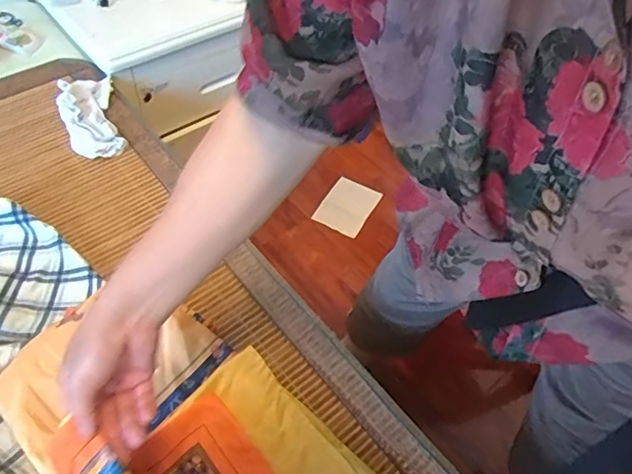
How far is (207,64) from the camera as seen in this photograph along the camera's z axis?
1.11 meters

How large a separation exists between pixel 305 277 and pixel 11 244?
26.64 inches

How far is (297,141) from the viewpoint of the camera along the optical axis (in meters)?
0.41

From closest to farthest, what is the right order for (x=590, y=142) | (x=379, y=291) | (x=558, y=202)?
(x=590, y=142) → (x=558, y=202) → (x=379, y=291)

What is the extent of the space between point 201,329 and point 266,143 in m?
0.33

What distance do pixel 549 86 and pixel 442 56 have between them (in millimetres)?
57

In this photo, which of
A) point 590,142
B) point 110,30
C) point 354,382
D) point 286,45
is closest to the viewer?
point 590,142

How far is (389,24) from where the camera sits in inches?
10.07

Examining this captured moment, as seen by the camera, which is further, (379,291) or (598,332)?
(379,291)

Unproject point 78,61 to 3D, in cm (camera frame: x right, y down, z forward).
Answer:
(-46.9, -34.5, 99.8)

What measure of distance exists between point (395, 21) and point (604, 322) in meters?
0.28

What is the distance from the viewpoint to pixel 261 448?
0.56 m

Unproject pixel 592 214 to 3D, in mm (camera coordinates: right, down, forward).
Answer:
(134, -11, 253)

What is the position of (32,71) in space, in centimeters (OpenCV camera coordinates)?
(-54.6, -31.8, 97.1)

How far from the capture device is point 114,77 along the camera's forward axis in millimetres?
955

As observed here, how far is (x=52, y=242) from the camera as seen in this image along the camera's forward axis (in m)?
0.73

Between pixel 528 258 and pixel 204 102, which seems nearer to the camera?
pixel 528 258

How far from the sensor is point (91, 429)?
427 mm

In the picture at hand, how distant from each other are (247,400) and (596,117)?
0.49 m

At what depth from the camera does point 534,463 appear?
31.46 inches

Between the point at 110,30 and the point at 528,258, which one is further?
the point at 110,30

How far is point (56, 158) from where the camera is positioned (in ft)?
2.77

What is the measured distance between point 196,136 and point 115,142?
345 mm
